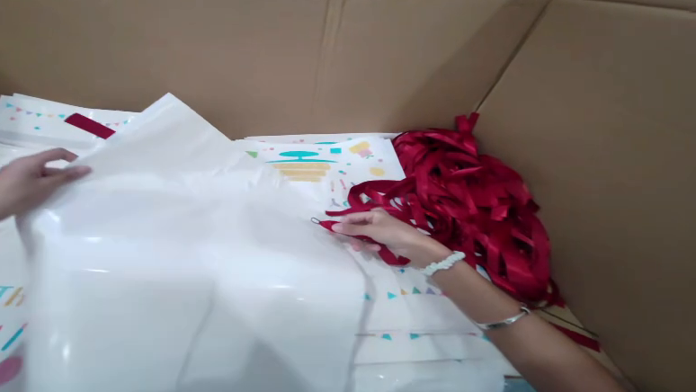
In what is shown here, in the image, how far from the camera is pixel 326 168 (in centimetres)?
63.8

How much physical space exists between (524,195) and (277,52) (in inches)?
21.91

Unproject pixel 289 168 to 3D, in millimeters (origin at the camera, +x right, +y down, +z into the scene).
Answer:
(-132, -84, 614)

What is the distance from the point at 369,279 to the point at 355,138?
0.45 meters

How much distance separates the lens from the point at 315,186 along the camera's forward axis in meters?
0.58

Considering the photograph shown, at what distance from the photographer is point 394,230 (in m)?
0.39

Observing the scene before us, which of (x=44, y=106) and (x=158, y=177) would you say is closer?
(x=158, y=177)

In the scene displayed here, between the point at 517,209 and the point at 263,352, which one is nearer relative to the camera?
the point at 263,352

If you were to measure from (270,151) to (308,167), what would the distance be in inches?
4.40

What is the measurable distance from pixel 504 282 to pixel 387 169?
1.038ft

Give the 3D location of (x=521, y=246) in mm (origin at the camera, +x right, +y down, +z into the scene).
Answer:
(282, 107, 553)

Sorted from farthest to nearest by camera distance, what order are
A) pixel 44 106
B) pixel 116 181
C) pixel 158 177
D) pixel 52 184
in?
pixel 44 106
pixel 158 177
pixel 116 181
pixel 52 184

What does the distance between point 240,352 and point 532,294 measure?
0.40 metres

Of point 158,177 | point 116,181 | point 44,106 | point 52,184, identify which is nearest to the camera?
point 52,184

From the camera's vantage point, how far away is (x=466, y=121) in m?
0.69

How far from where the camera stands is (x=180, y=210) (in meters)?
0.36

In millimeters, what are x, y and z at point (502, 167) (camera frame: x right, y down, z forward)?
(277, -75, 578)

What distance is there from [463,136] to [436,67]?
196mm

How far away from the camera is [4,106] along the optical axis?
0.42 meters

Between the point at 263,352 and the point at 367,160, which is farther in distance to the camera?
the point at 367,160

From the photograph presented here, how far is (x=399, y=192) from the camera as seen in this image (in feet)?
1.95

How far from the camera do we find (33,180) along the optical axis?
238 millimetres

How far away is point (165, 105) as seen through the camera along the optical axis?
1.063 feet
